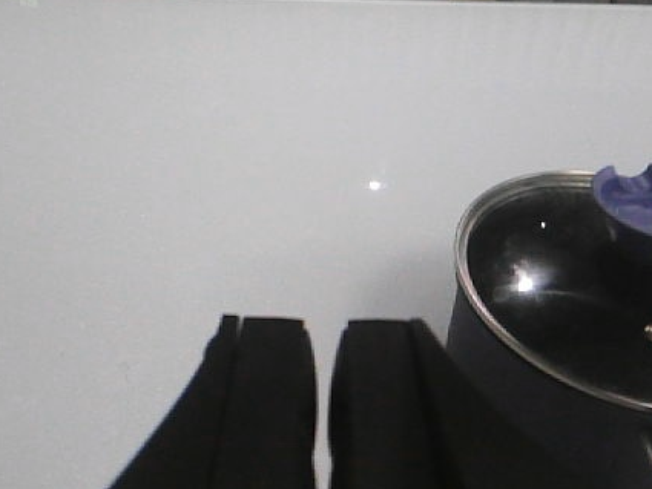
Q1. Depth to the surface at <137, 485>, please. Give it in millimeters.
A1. 76 millimeters

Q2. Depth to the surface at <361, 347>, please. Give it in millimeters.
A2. 106 millimeters

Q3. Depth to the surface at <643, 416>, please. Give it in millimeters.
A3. 310 millimeters

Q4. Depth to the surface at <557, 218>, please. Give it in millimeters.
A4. 401 millimeters

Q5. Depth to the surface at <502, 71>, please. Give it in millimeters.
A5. 710 millimeters

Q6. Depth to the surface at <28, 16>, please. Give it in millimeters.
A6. 746 millimeters

